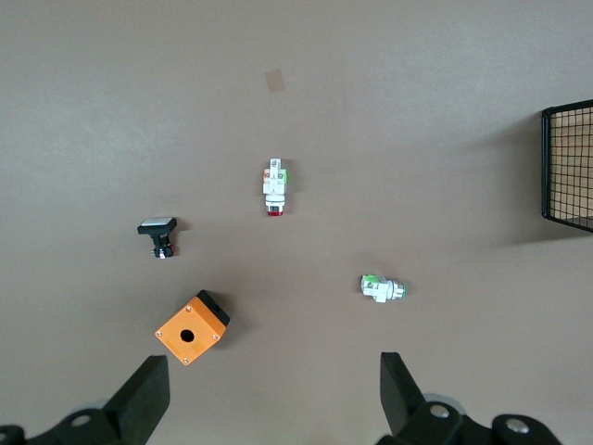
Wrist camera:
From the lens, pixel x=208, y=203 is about 0.56 meters away.
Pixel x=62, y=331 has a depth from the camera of 0.62 meters.
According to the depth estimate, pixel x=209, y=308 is 0.57 meters from the camera.
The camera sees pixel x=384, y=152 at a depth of 0.53 meters.
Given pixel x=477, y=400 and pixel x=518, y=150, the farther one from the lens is pixel x=477, y=400.
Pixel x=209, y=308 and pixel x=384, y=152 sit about 0.36 meters from each other.
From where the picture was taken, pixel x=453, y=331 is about 0.58 meters away.
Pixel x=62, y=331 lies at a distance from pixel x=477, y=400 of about 0.73 meters.
